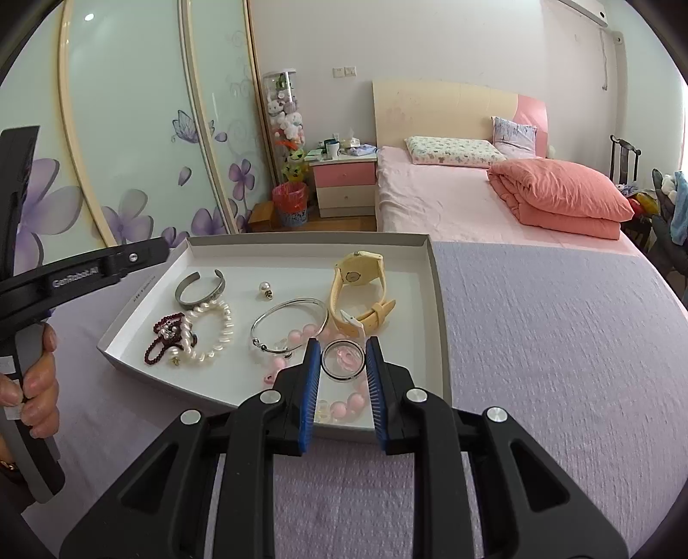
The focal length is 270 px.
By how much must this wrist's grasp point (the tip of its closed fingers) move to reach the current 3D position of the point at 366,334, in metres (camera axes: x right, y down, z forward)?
(0.018, 0.009, 0.086)

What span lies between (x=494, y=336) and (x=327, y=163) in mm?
1754

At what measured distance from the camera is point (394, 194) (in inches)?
47.09

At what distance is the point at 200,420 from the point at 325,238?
0.839 ft

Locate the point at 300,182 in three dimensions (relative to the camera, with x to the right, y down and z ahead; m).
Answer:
(-0.320, -0.736, 1.901)

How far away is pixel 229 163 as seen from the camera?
1433 mm

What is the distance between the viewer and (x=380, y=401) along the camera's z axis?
2.97 inches

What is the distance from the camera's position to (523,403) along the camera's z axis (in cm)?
15.0

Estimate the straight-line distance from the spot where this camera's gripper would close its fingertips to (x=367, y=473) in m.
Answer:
0.087

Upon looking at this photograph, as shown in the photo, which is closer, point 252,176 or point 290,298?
point 290,298

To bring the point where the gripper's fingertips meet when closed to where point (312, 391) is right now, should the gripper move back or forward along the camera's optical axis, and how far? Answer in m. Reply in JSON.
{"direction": "back", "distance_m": 0.043}

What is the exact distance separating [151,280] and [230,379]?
0.607ft

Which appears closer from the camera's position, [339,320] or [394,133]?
[339,320]

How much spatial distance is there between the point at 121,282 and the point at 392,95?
6.516ft

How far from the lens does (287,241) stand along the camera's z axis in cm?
31.0

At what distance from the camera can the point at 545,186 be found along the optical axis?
781 millimetres

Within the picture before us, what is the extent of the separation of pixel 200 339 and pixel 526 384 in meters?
0.296

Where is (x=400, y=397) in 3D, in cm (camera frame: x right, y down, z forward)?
(1.8, 3.7, 7.6)

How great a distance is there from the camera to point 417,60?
1417 millimetres

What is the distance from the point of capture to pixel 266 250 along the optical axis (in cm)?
31.9

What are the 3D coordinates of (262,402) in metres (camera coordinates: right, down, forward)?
(-0.024, 0.037, 0.072)

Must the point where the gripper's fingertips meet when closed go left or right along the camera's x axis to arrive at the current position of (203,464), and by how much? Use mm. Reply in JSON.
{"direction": "left", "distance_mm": 40}

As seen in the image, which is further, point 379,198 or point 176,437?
point 379,198

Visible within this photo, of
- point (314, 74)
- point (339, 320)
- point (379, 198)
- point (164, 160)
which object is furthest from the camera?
point (314, 74)

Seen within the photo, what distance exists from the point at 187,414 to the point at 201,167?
1480 millimetres

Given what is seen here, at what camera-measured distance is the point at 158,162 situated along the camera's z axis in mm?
879

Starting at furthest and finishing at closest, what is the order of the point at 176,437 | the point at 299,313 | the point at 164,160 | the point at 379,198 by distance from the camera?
the point at 379,198
the point at 164,160
the point at 299,313
the point at 176,437
